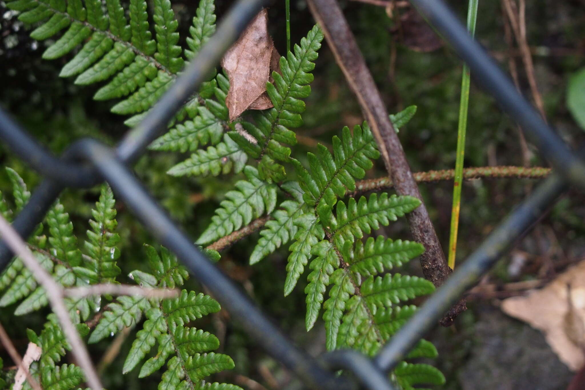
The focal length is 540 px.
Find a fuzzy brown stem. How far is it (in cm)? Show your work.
Location: (238, 234)
Edges: (208, 248), (270, 217)
Apparent size = √((270 - 208)² + (248 - 217)²) = 69 px
Real size ≈ 2.0 cm
Depth = focal length · real size / apparent size = 540 · 2.0 / 69 = 15.7 cm
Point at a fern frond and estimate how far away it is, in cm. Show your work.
Location: (283, 102)
Edges: (257, 158), (318, 27)
Apparent size = √((318 - 257)² + (158 - 27)²) = 145 px
Real size ≈ 3.9 cm
Depth = focal length · real size / apparent size = 540 · 3.9 / 145 = 14.5 cm
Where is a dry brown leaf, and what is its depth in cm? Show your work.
Location: (250, 68)
Edges: (233, 120), (262, 10)
Apparent size = √((262 - 233)² + (120 - 10)²) = 114 px
Real size ≈ 3.2 cm
Depth = focal length · real size / apparent size = 540 · 3.2 / 114 = 15.2 cm
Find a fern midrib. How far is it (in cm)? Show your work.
Location: (284, 101)
Edges: (260, 157), (316, 34)
Apparent size = √((316 - 260)² + (157 - 34)²) = 135 px
Real size ≈ 3.8 cm
Depth = focal length · real size / apparent size = 540 · 3.8 / 135 = 15.2 cm
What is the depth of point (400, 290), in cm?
12.5
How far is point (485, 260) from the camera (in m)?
0.10
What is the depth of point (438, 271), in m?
0.13
